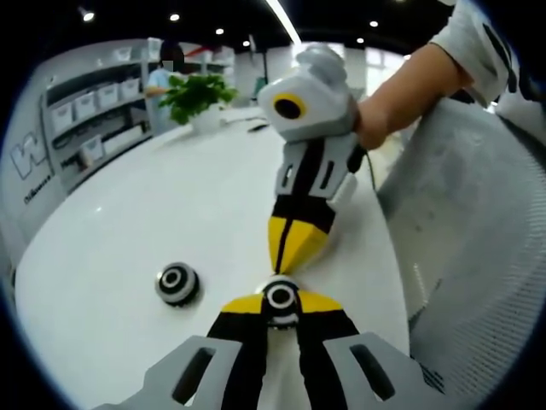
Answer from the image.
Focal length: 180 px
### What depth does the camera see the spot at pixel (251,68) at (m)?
About 3.474 metres

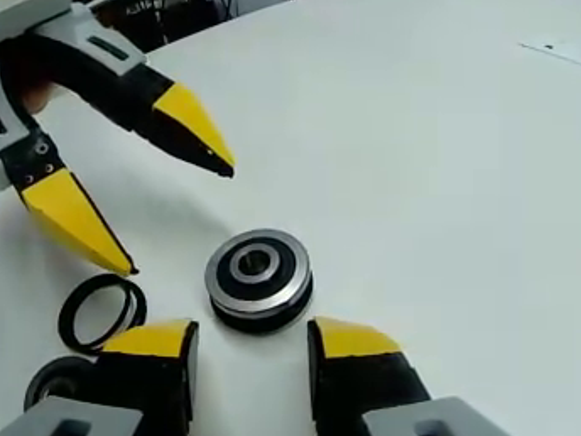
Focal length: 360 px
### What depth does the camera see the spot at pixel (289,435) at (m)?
About 0.105 metres

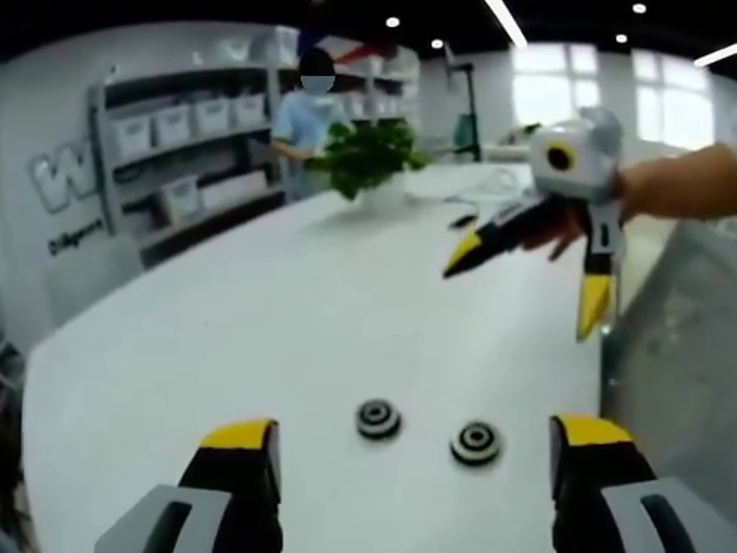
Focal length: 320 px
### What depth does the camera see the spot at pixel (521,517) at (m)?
About 0.165 metres

